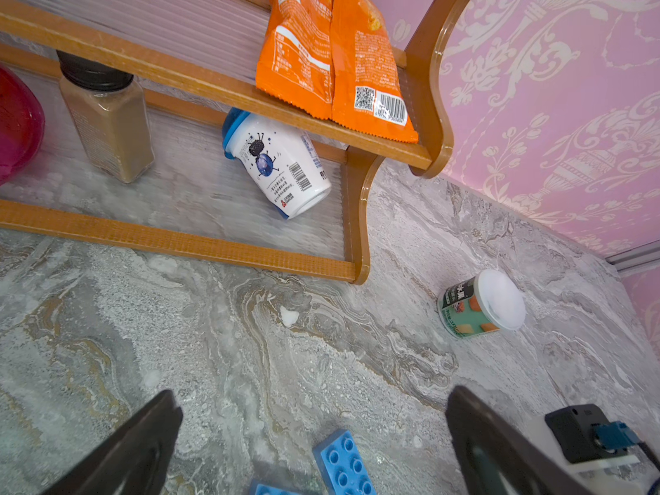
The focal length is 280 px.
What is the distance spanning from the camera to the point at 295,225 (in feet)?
1.100

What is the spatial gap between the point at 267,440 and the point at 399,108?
276 millimetres

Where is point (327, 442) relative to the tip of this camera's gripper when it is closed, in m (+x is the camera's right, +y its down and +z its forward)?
(0.002, 0.109, 0.148)

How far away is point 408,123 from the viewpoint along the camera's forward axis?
22.4 cm

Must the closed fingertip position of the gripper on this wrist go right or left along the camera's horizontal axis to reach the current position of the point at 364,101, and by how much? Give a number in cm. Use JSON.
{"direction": "right", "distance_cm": 3.0}

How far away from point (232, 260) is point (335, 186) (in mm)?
185

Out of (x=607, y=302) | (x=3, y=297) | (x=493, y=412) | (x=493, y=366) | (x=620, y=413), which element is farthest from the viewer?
(x=607, y=302)

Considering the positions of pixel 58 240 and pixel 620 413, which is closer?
pixel 58 240

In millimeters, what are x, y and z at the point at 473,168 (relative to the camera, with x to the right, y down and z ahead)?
(271, -142, 545)

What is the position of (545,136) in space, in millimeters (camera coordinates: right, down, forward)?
(353, -172, 476)

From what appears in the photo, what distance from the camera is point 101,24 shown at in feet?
0.524

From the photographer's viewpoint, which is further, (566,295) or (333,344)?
(566,295)

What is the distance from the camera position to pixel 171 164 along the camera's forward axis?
0.297 m

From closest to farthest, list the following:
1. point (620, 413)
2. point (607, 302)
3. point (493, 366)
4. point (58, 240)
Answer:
point (58, 240)
point (493, 366)
point (620, 413)
point (607, 302)

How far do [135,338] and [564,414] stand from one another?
1.126 feet

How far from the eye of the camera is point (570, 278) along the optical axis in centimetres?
56.6

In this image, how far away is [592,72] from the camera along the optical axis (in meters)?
0.396

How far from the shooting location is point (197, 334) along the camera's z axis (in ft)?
0.796

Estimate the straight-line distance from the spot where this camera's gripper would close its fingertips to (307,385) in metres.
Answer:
0.186

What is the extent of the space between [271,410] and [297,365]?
4.2 cm

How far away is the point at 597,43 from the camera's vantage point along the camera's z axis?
1.209 ft

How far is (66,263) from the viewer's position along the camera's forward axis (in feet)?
0.719

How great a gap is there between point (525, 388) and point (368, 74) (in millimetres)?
418

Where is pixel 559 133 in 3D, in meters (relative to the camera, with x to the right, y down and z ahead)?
(0.371, -0.173, 0.470)

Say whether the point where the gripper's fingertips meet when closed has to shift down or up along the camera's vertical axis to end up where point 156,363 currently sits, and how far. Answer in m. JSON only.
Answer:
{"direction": "down", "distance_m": 0.039}

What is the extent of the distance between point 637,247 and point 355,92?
2.726 feet

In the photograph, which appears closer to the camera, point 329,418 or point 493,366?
point 329,418
